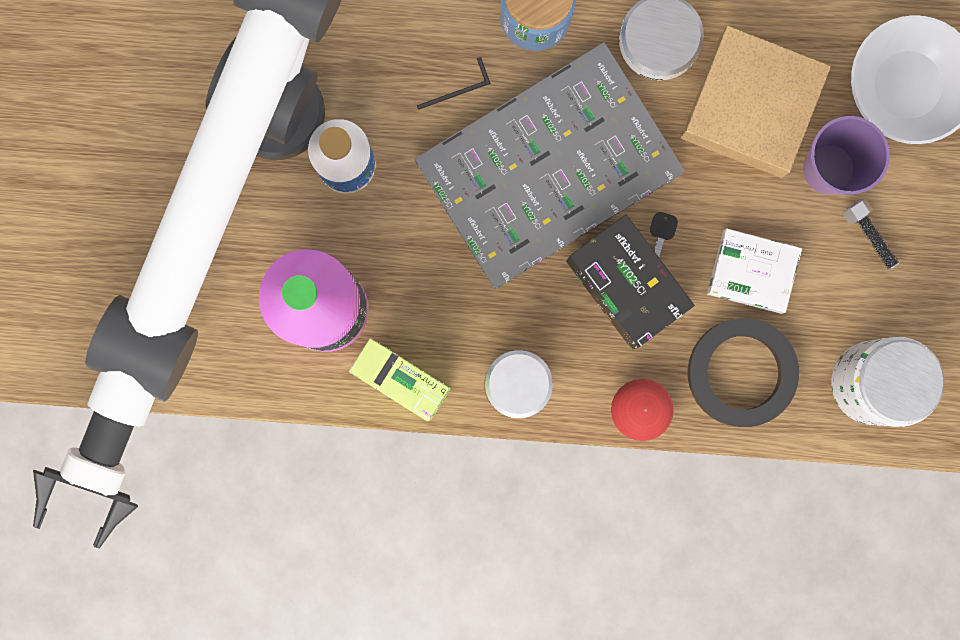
Q1. Please give distance of the book at (549, 165) from the bottle at (313, 301). Use m.
A1. About 0.39 m.

Q2. Answer this for the image: the bottle at (313, 301) closer to the camera than the book at (549, 165)? True or false?
A2. True.

Q3. What's the depth of the box at (755, 102) in this frame, in m?
A3. About 1.92 m.

Q4. Pixel (643, 200) — depth, in m?
A4. About 1.97 m.

Q5. If I'm looking through this camera, how far away is pixel (211, 133), in m?
A5. About 1.76 m.

Q6. How far into the scene is pixel (381, 191), counting from the camera, in m?
A6. About 1.97 m.

Q7. Let me know the depth of pixel (912, 37). Use m.
A7. About 1.97 m.

